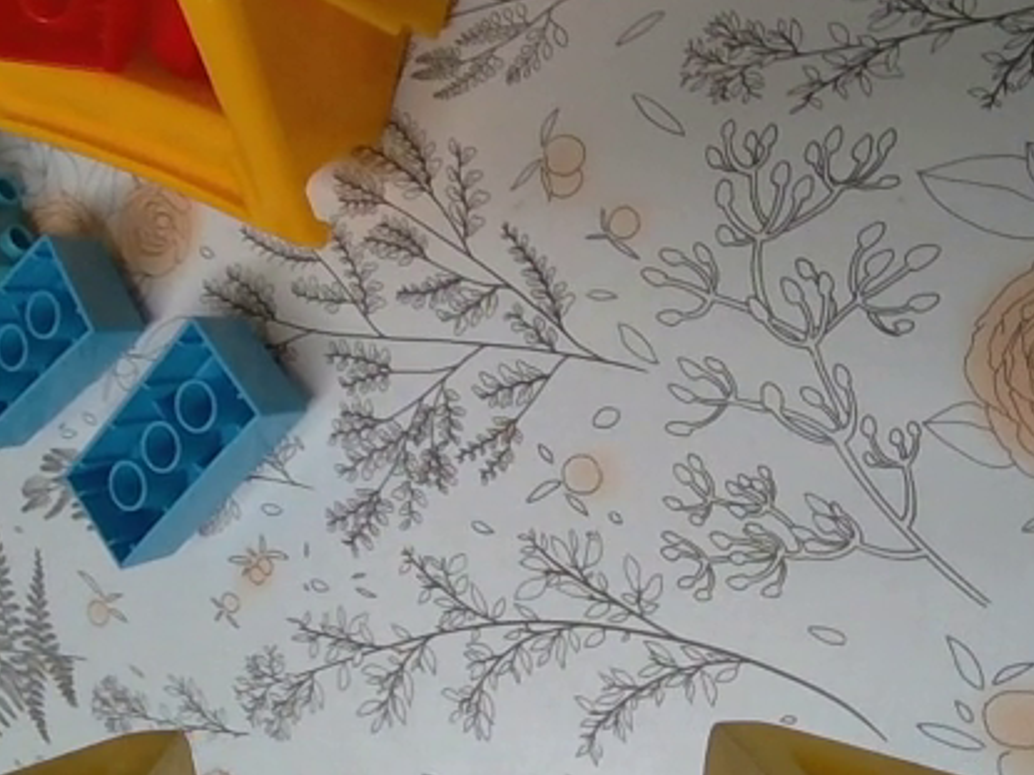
Guess how far the loose blue lego seen at (185,439) is from the lens. A rough figure will do.
Maybe 24 cm.
I'm curious how wide the loose blue lego seen at (185,439) is. A rough figure will do.
Close to 4 cm.
How far is the bench seen at (806,252) from me, looking through this camera? A rough figure will do.
It's about 19 cm away.
How far off is the bench seen at (806,252) from the loose blue lego seen at (185,439)? A rough figure will do.
It comes to 15 cm.
How long is the loose blue lego seen at (185,439) in actual size? A rough figure will do.
It measures roughly 7 cm.
